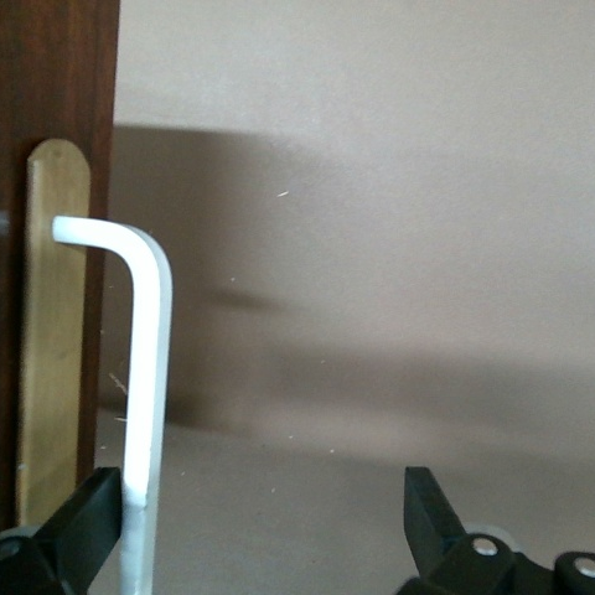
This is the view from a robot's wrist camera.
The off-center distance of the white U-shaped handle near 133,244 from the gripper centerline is 3.5 cm left.
